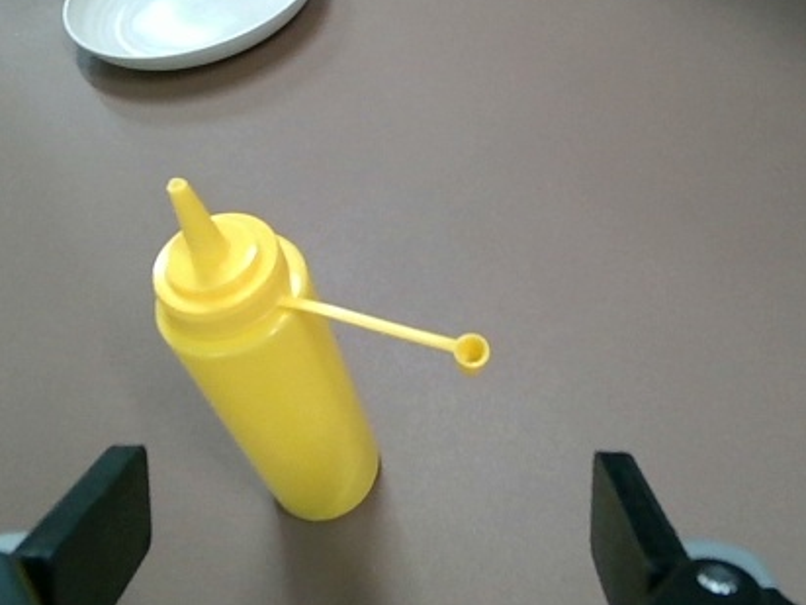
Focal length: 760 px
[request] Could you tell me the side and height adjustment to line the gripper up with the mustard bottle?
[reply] Left: 4.1 centimetres, then up: 1.9 centimetres
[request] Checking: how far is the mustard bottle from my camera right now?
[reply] 21.2 centimetres
